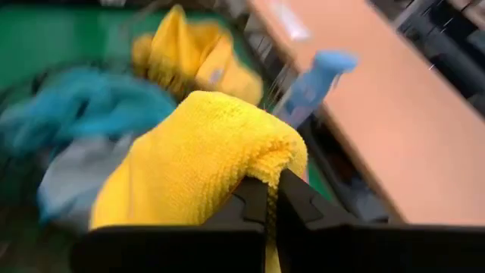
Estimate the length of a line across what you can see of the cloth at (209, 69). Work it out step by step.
Physical span ≈ 23.3 cm
Endpoints: (155, 33), (258, 102)
Span in pixels = √((258 − 155)² + (102 − 33)²) = 124 px
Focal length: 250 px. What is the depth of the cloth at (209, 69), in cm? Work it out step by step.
Distance from the camera = focal length × physical span ÷ span in pixels = 250 × 23.3 ÷ 124 = 47.0 cm
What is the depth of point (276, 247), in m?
0.088
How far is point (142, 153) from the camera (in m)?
0.119
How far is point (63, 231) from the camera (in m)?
0.311
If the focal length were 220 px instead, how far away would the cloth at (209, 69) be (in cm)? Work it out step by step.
Distance from the camera = focal length × physical span ÷ span in pixels = 220 × 23.3 ÷ 124 = 41.3 cm
